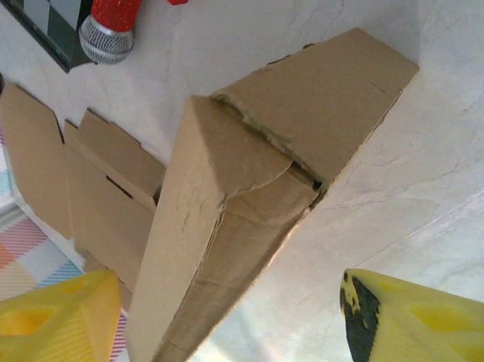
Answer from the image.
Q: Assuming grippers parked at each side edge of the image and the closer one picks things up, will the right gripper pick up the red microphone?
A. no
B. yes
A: A
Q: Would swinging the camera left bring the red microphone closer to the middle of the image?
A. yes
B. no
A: A
